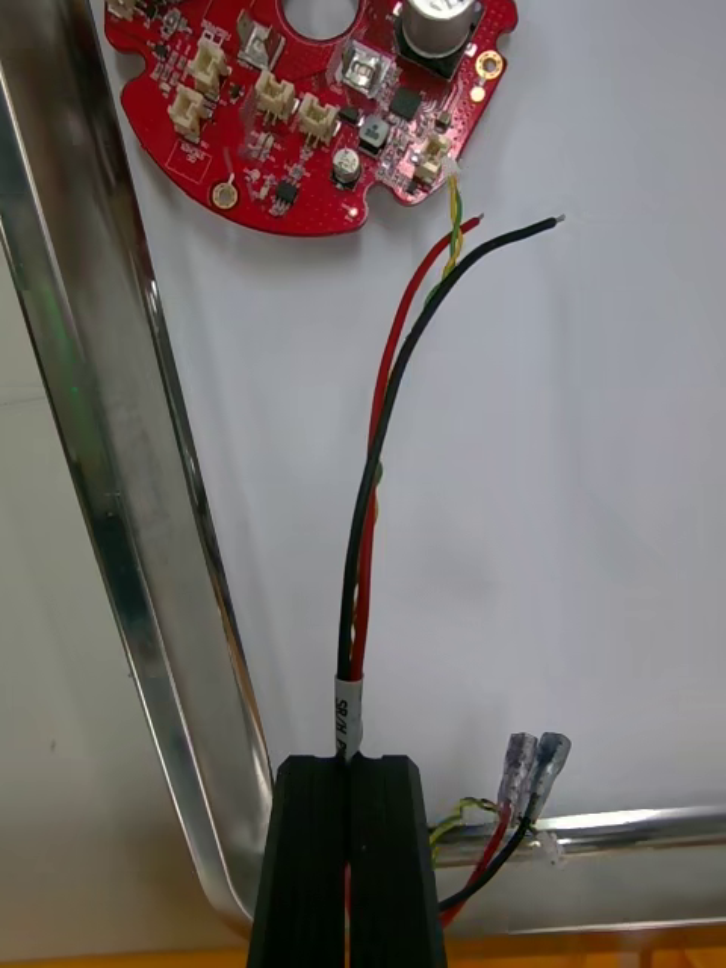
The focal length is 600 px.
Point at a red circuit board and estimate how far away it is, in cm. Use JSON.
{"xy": [238, 159], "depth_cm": 14.1}
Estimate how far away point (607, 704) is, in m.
0.19
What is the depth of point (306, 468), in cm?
17.6
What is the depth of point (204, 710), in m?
0.18
